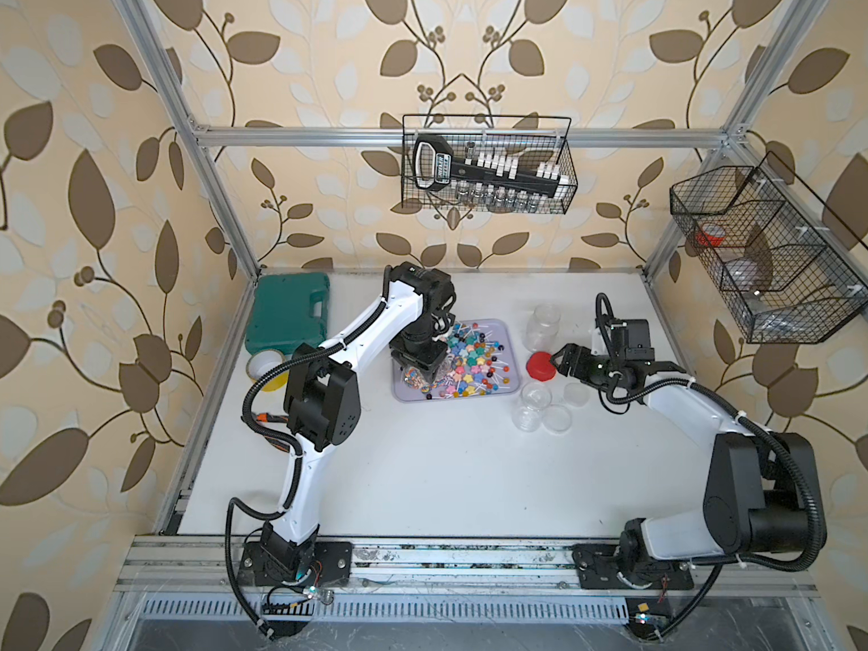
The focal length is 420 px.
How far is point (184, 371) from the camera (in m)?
0.944
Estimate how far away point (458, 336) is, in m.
1.068
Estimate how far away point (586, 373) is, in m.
0.818
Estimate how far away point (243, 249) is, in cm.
118.2
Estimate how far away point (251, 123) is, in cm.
92.9
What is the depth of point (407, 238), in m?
1.180
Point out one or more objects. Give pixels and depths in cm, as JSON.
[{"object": "clear jar colourful candies", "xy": [536, 396], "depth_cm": 86.1}, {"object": "clear candy jar", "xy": [542, 327], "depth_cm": 97.5}, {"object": "clear plastic jar lid", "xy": [556, 417], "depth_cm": 95.0}, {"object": "black socket set rail", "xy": [435, 162], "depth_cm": 86.7}]
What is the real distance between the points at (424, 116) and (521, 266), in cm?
52.7
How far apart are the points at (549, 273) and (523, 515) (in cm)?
67.2
